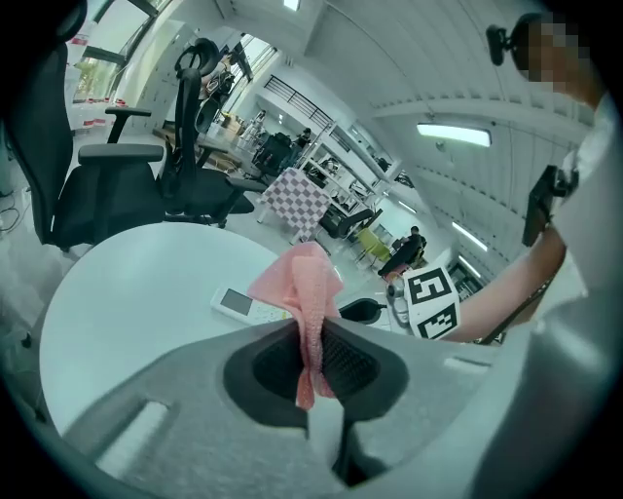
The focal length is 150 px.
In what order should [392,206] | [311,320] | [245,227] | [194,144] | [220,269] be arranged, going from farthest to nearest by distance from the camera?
[392,206], [245,227], [194,144], [220,269], [311,320]

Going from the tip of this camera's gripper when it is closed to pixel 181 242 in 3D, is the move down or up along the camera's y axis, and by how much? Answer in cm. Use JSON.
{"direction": "up", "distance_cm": 6.1}

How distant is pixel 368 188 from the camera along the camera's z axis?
3360 millimetres

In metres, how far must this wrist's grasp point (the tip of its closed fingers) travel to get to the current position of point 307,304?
0.02

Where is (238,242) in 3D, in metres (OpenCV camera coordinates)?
(-0.171, -0.009, 0.331)

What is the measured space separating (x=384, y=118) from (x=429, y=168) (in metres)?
1.59

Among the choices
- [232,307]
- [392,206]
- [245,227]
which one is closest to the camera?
[232,307]

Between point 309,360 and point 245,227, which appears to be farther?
point 245,227

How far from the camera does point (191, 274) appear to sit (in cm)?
20.0

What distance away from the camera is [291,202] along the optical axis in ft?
5.34

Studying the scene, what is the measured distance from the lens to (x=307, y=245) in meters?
0.13

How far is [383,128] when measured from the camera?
267.9cm

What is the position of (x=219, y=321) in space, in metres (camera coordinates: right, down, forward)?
(-0.134, 0.111, 0.184)

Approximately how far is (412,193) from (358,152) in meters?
2.49

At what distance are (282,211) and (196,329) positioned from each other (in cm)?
161.9

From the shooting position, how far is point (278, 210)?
167.0 centimetres

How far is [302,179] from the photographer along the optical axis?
152.4cm

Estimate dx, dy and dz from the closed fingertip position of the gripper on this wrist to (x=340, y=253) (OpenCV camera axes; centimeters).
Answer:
(55.6, 9.6, 266.6)

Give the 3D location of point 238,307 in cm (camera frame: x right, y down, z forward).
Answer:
(-11.5, 9.9, 21.3)

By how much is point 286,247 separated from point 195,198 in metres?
1.25

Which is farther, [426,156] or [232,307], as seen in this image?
[426,156]

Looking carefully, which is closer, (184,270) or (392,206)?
(184,270)

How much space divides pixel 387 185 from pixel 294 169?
300.8 cm

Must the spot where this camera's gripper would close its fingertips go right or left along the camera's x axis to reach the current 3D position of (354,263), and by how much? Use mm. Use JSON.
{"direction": "right", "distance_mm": 891}

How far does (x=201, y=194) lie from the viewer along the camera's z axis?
65.9cm

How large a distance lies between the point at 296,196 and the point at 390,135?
3156 millimetres

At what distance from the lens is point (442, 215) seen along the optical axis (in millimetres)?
3638
